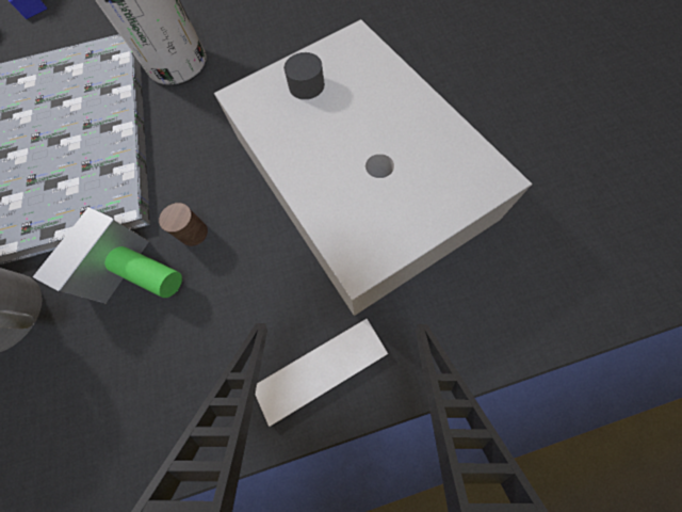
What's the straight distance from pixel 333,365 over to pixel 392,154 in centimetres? 15.8 centimetres
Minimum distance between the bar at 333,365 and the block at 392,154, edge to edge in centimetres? 0.8 centimetres
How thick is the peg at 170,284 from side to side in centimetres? 2.2 centimetres
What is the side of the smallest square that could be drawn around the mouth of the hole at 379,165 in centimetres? 2.1 centimetres
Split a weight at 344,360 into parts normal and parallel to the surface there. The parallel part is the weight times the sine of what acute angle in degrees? 0 degrees
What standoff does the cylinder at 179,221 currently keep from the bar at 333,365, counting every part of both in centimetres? 12.8 centimetres
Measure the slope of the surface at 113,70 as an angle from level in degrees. 0 degrees
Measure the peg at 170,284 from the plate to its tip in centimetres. 5.3 centimetres
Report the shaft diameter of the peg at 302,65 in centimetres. 3.0 centimetres
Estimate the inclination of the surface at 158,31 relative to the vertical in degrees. 0 degrees
